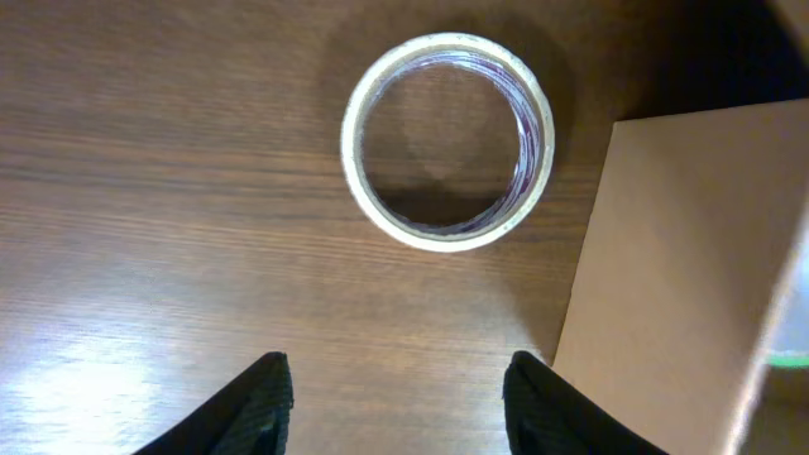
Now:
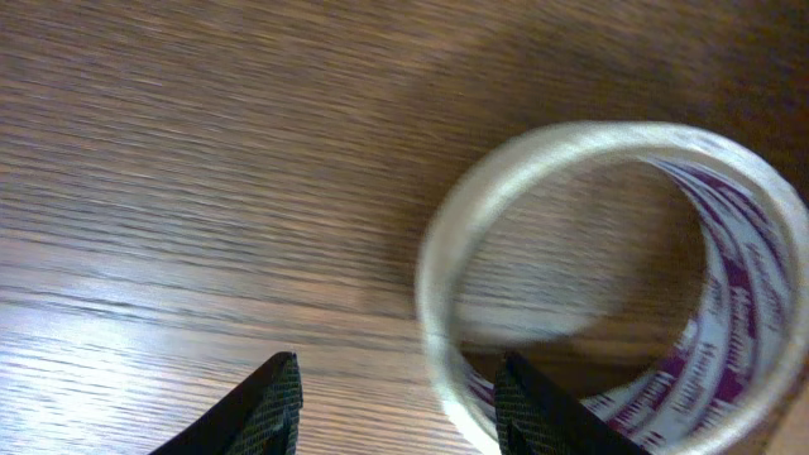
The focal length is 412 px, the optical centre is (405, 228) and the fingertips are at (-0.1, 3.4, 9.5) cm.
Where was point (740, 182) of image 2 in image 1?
[497, 61]
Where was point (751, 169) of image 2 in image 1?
[496, 52]
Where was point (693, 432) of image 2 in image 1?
[507, 212]
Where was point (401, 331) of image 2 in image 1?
[339, 184]
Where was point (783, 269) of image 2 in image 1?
[532, 109]
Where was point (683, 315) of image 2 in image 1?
[510, 161]
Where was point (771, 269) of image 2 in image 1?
[531, 112]
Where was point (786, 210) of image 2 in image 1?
[520, 72]
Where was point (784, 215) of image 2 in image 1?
[520, 75]
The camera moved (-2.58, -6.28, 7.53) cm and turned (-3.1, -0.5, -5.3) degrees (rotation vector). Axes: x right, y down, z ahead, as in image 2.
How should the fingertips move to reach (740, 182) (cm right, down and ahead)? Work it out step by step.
Same point in image 1: (497, 61)
Lens distortion: small
With the camera's turn undone = (497, 61) rotated by (3.1, 0.5, 5.3) degrees = (519, 44)
Shift in x = 519 - 740 = -221 px
Pixels from centre = 519 - 405 = 114 px
Depth = (focal length · move right - pixels from centre · move ahead) / shift = (412 · (-2.58) - 114 · 7.53) / (-221) = (-1062.96 - 858.42) / (-221) = -1921.38 / (-221) = 8.7 cm
Right of the camera = (x - centre x) · depth / focal length = (740 - 405) · 8.7 / 412 = 7.1 cm
Down from the camera = (y - centre y) · depth / focal length = (182 - 228) · 8.7 / 412 = -1.0 cm
From the fingertips = (right, down, depth) - fingertips = (7.1, -1.0, 8.7) - (-0.1, 3.4, 9.5) = (7.2, -4.4, -0.8) cm
Would closing now pinch that exact spot? no
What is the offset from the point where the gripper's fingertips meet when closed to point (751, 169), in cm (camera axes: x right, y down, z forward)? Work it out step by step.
Same point in image 1: (496, 52)
Lens distortion: small
With the camera's turn undone = (496, 52) rotated by (3.1, 0.5, 5.3) degrees = (519, 34)
Shift in x = 519 - 751 = -232 px
Pixels from centre = 519 - 405 = 114 px
Depth = (focal length · move right - pixels from centre · move ahead) / shift = (412 · (-2.58) - 114 · 7.53) / (-232) = (-1062.96 - 858.42) / (-232) = -1921.38 / (-232) = 8.3 cm
Right of the camera = (x - centre x) · depth / focal length = (751 - 405) · 8.3 / 412 = 7.0 cm
Down from the camera = (y - centre y) · depth / focal length = (169 - 228) · 8.3 / 412 = -1.2 cm
From the fingertips = (right, down, depth) - fingertips = (7.0, -1.2, 8.3) - (-0.1, 3.4, 9.5) = (7.1, -4.6, -1.2) cm
Would closing now pinch that exact spot? no
